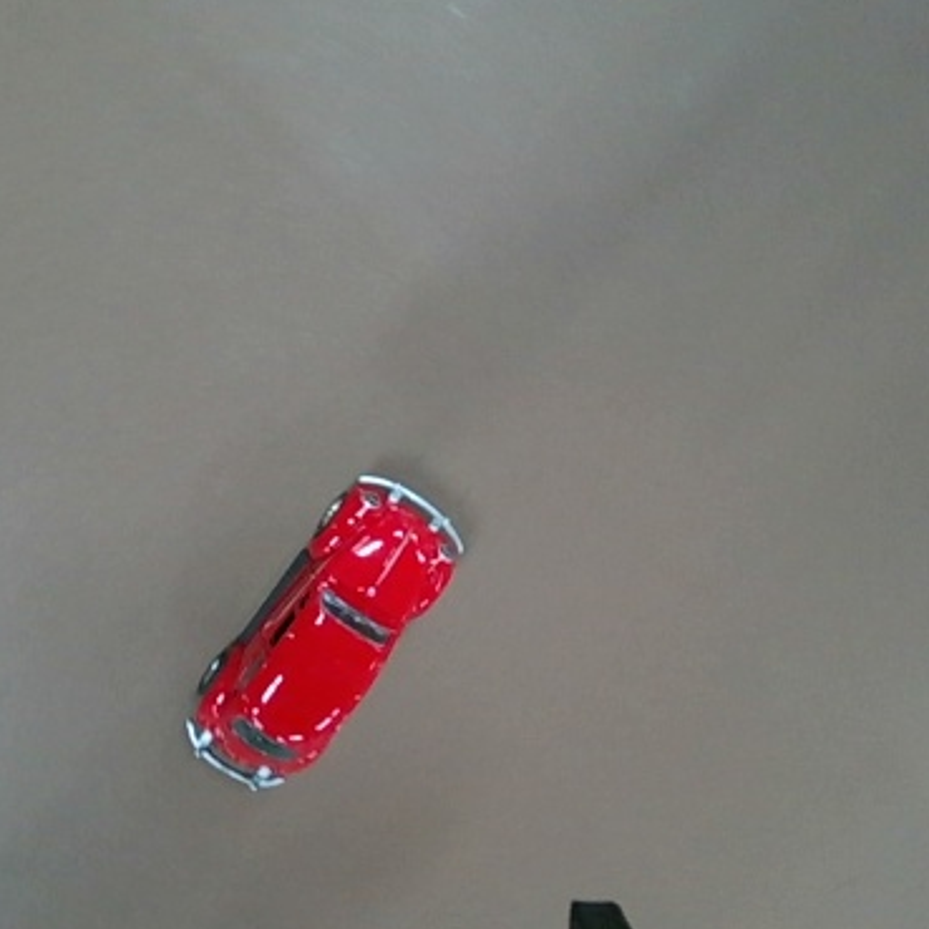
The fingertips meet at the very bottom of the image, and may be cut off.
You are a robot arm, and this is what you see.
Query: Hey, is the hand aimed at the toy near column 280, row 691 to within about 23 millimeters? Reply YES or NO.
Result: YES
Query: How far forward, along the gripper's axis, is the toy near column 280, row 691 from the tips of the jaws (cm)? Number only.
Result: 15.4
